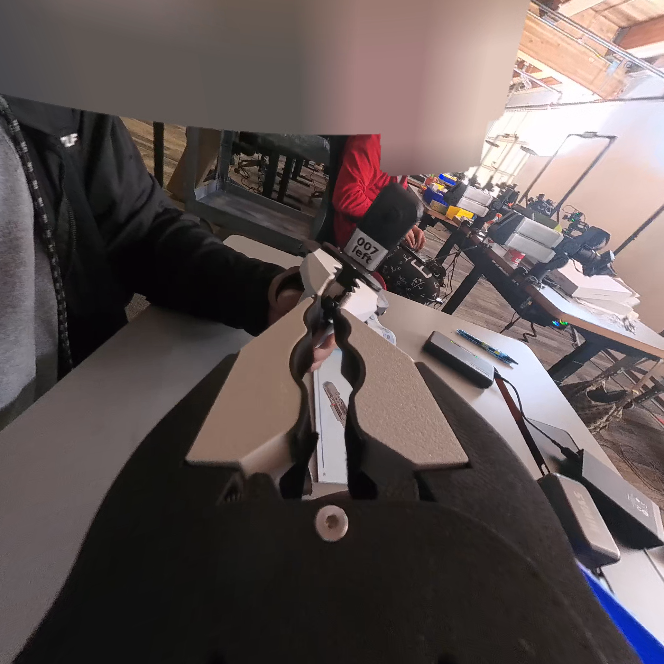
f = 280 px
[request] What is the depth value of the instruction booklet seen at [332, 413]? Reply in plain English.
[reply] Relative to the camera, the instruction booklet seen at [332, 413] sits at a depth of 0.342 m.
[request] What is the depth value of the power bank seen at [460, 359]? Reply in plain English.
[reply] Relative to the camera, the power bank seen at [460, 359] sits at a depth of 0.497 m.
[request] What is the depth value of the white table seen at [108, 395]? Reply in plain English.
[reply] Relative to the camera, the white table seen at [108, 395] sits at a depth of 0.268 m.
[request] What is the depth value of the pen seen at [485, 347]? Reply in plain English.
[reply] Relative to the camera, the pen seen at [485, 347] sits at a depth of 0.604 m.
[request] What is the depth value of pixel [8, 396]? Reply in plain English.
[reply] Relative to the camera, pixel [8, 396] sits at a depth of 0.237 m.
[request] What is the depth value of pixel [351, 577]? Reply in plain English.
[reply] Relative to the camera, pixel [351, 577] sits at a depth of 0.044 m.
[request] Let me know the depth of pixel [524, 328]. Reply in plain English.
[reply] Measured from the camera, pixel [524, 328] is 3.244 m away.
